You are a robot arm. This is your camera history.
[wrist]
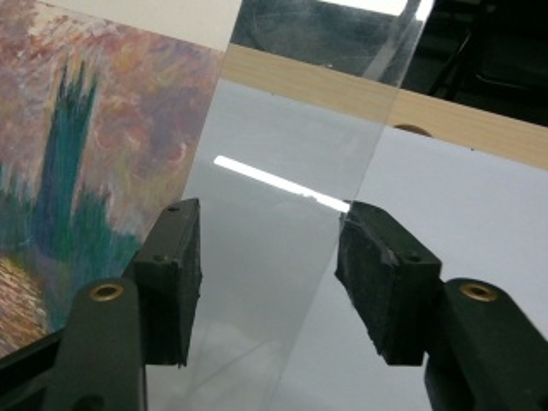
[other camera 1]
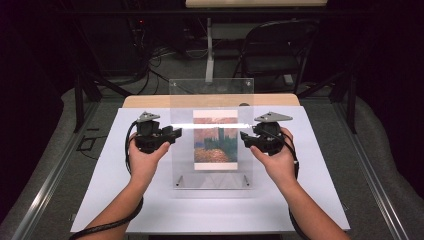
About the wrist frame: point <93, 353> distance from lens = 5.2 centimeters
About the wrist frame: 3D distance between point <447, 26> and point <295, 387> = 197.0 centimeters
